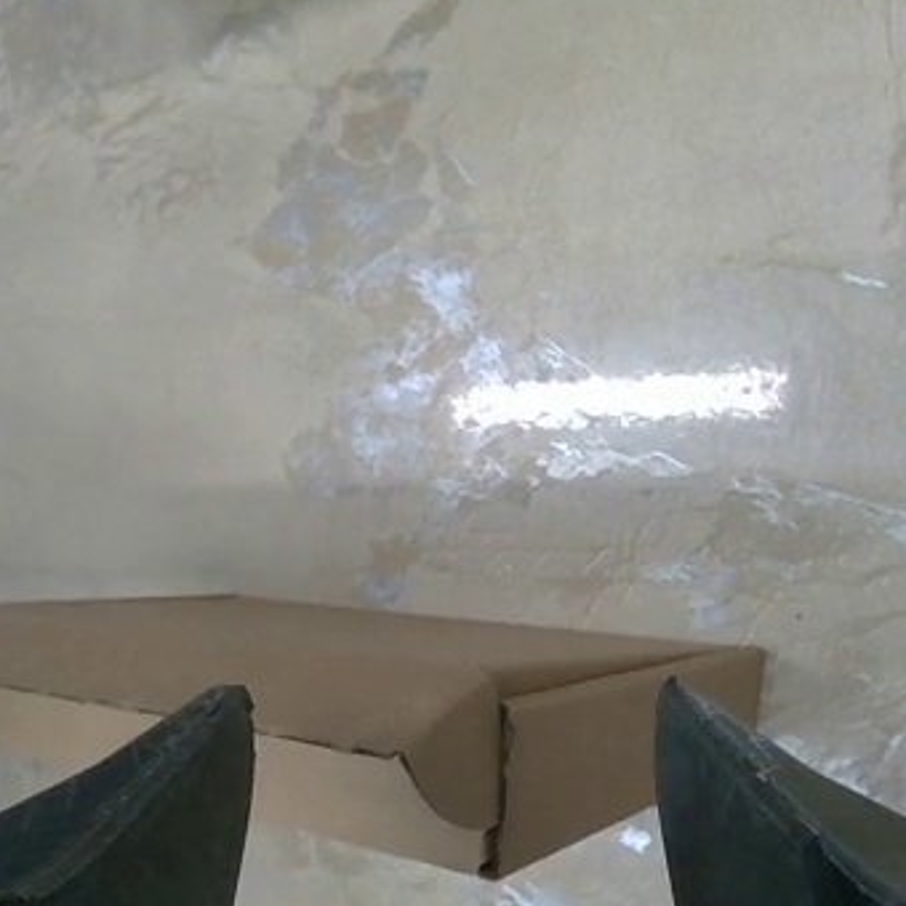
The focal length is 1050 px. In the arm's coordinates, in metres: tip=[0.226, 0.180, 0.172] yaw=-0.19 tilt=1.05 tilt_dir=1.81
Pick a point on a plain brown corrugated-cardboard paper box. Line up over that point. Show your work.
Plain brown corrugated-cardboard paper box: pixel (456, 744)
Where the gripper would land: (805, 664)
Gap right in the picture ≈ -0.009 m
Gap up in the picture ≈ -0.007 m
Picture right, in the arm's axes = (cos(yaw), sin(yaw)) = (cos(-0.19), sin(-0.19)) = (0.982, -0.189)
Picture up, in the arm's axes = (-sin(yaw), cos(yaw)) = (0.189, 0.982)
Move = gap right · picture right + gap up · picture up = -0.009 · (0.982, -0.189) + (-0.007) · (0.189, 0.982) = (-0.010, -0.005) m
Goal = tip + move = (0.226, 0.180) + (-0.010, -0.005) = (0.216, 0.175) m
Distance to move = √((-0.010)² + (-0.005)²) = 0.011 m
Lined up to begin with (within 0.02 m)? 0.011 < 0.02, so yes
